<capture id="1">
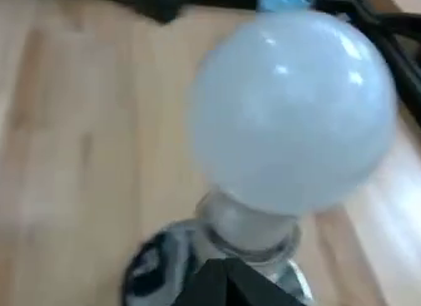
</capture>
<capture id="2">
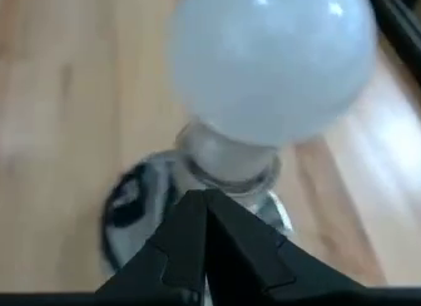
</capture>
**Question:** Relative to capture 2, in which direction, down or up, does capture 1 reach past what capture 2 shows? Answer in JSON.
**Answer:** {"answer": "up"}

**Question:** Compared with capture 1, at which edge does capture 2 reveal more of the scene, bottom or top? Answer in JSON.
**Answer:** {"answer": "bottom"}

